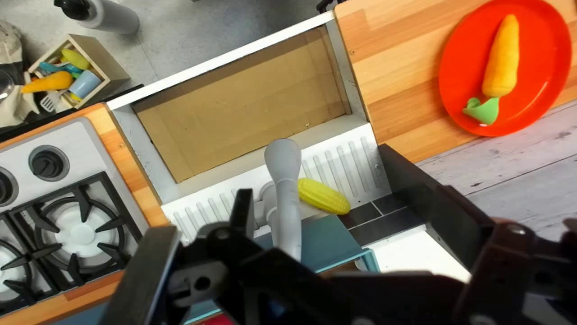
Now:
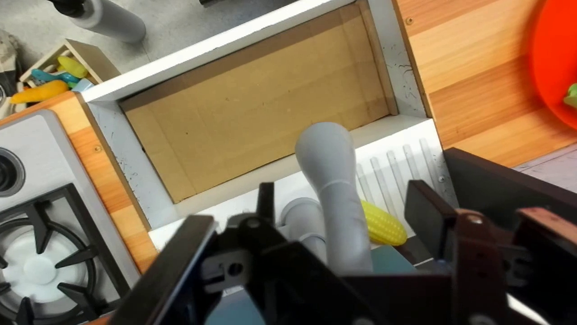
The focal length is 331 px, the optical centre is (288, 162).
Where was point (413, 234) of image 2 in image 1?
[355, 206]
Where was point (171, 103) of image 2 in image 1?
[173, 105]
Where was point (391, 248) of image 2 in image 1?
[335, 216]
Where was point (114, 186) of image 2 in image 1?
[135, 172]
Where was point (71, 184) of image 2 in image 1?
[104, 172]
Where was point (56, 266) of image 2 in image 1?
[95, 231]
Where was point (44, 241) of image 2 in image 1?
[87, 213]
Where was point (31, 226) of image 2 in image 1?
[76, 203]
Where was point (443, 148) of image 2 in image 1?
[378, 144]
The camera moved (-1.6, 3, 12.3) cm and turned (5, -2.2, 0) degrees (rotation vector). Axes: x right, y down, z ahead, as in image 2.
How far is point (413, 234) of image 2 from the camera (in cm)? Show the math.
In image 1: (355, 206)
Lens distortion: small
Without the rotation = (355, 206) rotated by (-5, 2.2, 0) degrees = (370, 236)
Parallax in x = 370 - 413 = -43 px
Pixels from centre = 370 - 288 = 82 px
Depth = (focal length * move right - pixels from centre * move ahead) / parallax = (331 * (-1.6) - 82 * 12.3) / (-43) = (-529.6 - 1008.6) / (-43) = -1538.2 / (-43) = 35.8 cm
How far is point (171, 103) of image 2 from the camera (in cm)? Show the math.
In image 1: (173, 105)
Lens distortion: small
Without the rotation = (173, 105) rotated by (-5, 2.2, 0) degrees = (188, 135)
Parallax in y = 135 - 103 = 32 px
Pixels from centre = 135 - 162 = -27 px
Depth = (focal length * move down - pixels from centre * move ahead) / parallax = (331 * 3 - (-27) * 12.3) / 32 = (993 - (-332.1)) / 32 = 1325.1 / 32 = 41.4 cm
